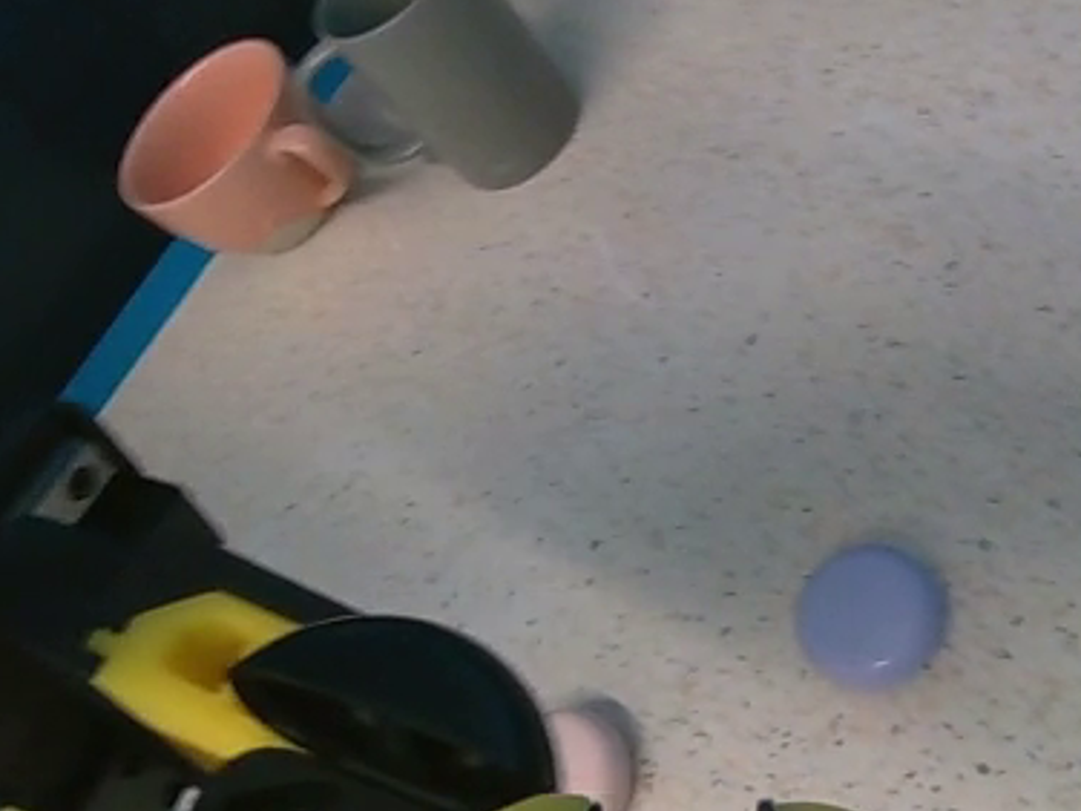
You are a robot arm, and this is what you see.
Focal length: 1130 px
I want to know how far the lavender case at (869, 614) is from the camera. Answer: Roughly 36.5 cm.
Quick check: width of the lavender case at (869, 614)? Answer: Around 4.9 cm, I'd say.
